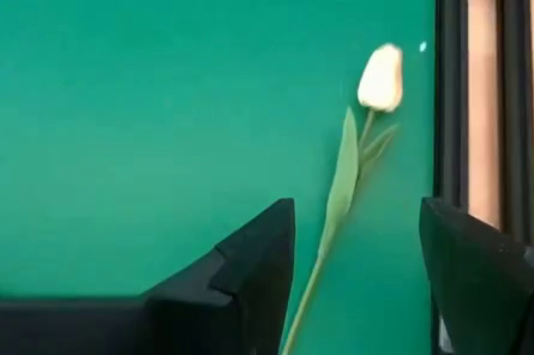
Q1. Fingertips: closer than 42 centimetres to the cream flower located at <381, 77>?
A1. yes

